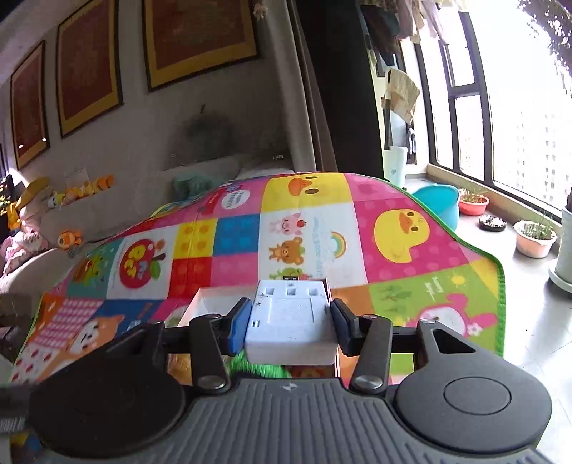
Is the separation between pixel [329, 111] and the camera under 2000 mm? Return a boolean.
True
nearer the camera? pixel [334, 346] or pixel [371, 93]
Pixel [334, 346]
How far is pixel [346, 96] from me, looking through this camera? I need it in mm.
915 mm
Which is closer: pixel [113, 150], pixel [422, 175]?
Pixel [113, 150]
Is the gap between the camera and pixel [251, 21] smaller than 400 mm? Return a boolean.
False
